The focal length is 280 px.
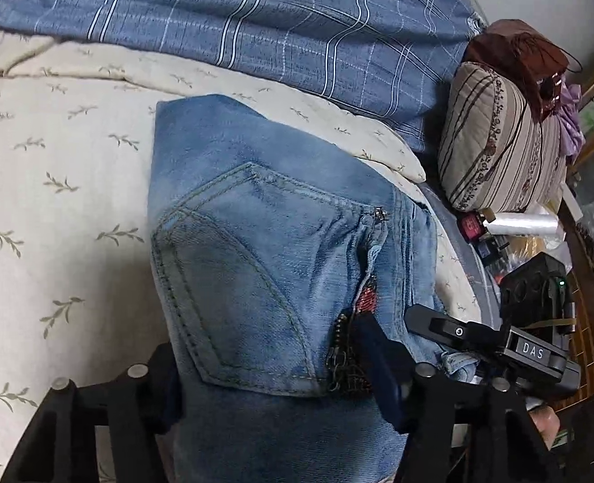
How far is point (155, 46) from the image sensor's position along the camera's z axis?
216mm

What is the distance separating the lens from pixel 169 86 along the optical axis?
20.7 centimetres

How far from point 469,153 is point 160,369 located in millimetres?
574

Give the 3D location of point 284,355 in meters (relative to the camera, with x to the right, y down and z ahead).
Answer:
(-0.004, 0.044, 0.101)

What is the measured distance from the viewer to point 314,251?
130mm

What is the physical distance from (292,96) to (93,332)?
33.1 cm

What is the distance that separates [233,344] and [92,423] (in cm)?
6.0

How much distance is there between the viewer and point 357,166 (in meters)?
0.18

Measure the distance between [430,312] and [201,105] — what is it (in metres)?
0.19

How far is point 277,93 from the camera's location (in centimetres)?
30.5

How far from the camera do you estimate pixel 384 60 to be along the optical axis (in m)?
0.40

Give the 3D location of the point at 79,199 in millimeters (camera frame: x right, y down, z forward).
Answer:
(-121, -24, 119)

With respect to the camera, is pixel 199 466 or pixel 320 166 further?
pixel 320 166

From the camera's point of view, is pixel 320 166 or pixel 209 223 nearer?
pixel 209 223

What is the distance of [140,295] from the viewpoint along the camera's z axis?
0.12 meters

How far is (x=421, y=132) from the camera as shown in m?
0.54

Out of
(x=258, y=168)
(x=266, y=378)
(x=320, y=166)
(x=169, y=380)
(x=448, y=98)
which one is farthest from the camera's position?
(x=448, y=98)

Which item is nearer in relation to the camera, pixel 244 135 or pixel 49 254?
pixel 49 254

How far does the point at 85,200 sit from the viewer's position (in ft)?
0.40

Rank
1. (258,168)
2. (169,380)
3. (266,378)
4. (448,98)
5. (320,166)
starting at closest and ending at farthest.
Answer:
(169,380), (266,378), (258,168), (320,166), (448,98)

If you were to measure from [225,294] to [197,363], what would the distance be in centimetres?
2.9

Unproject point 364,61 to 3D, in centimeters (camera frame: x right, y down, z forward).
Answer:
(11.5, -29.4, 37.9)

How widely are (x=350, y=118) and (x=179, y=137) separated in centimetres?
32.9
